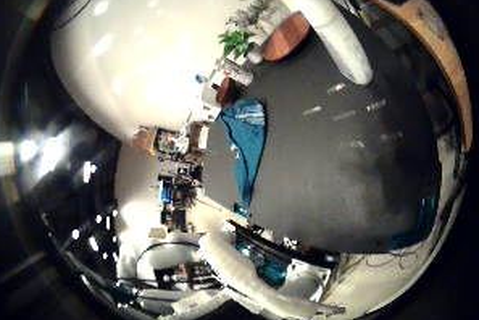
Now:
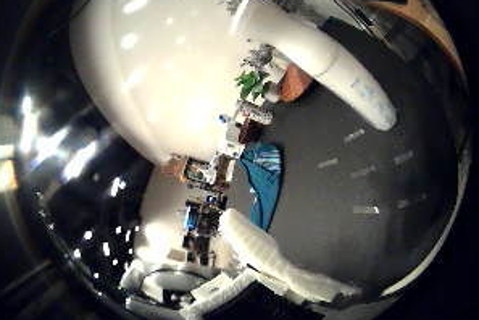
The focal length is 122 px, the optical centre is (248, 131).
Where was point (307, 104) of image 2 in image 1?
[290, 64]
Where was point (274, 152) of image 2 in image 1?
[257, 107]
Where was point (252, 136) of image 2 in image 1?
[229, 97]
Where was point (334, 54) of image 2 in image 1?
[335, 14]
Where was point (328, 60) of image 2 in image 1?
[330, 16]
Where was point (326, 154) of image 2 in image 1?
[310, 103]
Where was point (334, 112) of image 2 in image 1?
[318, 70]
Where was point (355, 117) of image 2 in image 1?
[337, 72]
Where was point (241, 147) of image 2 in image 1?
[217, 110]
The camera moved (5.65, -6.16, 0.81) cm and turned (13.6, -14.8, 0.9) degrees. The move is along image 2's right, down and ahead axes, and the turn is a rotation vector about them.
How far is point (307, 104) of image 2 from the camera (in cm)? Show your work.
Match in image 1: (290, 64)
Lens distortion: too large to triangulate
Estimated depth ≈ 37.6 cm
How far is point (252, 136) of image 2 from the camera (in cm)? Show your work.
Match in image 1: (229, 97)
Lens distortion: small
With the camera's turn undone = (229, 97) rotated by (-13.6, 14.8, -0.9) degrees = (261, 127)
Disparity in x = 261 − 252 = 9 px, too small to triangulate
Estimated depth ≈ 73.3 cm
